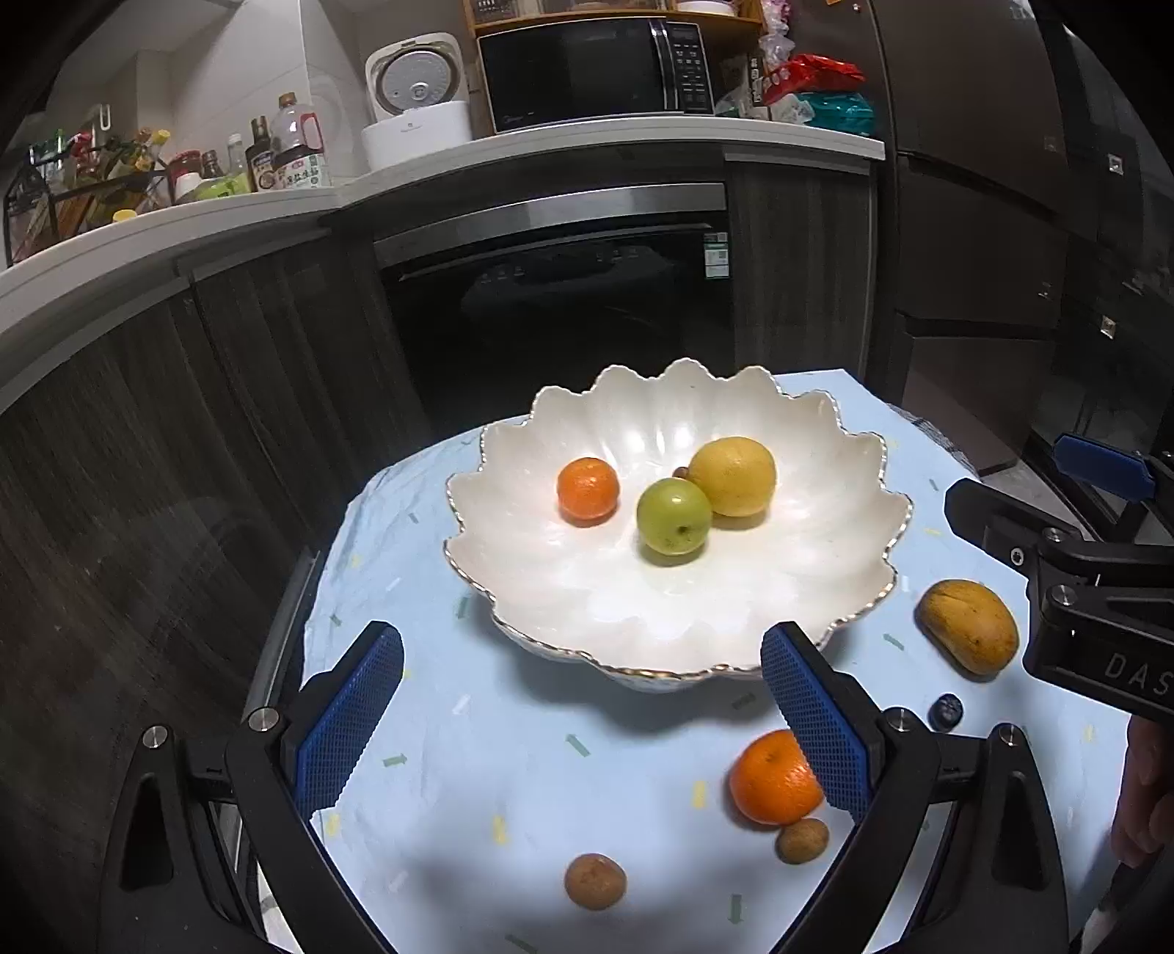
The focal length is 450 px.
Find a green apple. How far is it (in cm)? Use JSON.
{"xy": [674, 514], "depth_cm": 26.8}
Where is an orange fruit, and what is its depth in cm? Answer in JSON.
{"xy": [772, 780], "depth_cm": 14.7}
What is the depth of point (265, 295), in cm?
38.0
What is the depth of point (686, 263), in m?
0.68
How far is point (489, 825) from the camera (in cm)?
17.4
